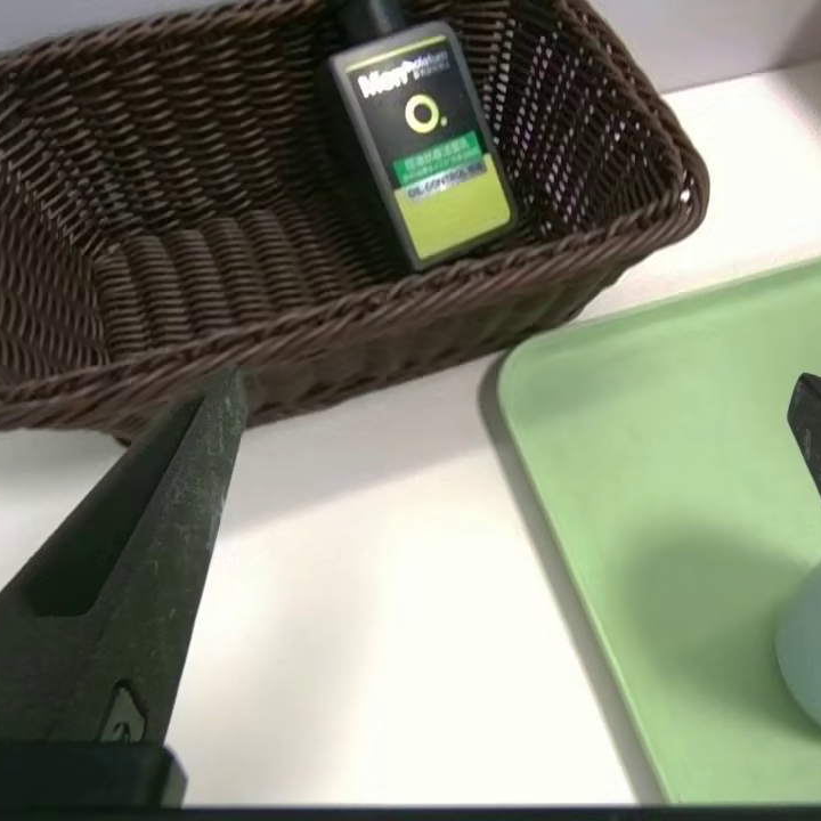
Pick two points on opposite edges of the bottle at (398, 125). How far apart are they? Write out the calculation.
True span ≈ 6.5 cm
Endpoints: (349, 143), (478, 98)
Apparent span = sqrt((478 - 349)^2 + (143 - 98)^2) = 137 px
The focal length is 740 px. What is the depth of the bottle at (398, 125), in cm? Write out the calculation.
Depth = focal length * true span / apparent span = 740 * 6.5 / 137 = 35.1 cm
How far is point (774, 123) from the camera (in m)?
0.46
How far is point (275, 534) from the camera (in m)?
0.32
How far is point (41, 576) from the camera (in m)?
0.08
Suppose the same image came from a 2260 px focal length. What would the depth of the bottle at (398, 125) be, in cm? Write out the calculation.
Depth = focal length * true span / apparent span = 2260 * 6.5 / 137 = 107.2 cm
